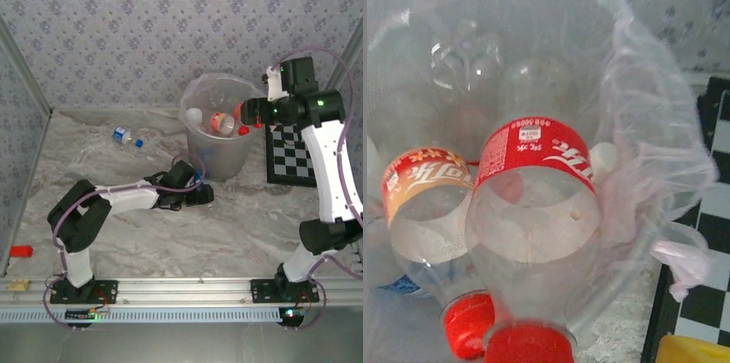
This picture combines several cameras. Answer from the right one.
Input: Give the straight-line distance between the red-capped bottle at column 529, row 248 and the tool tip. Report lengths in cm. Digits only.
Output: 5.9
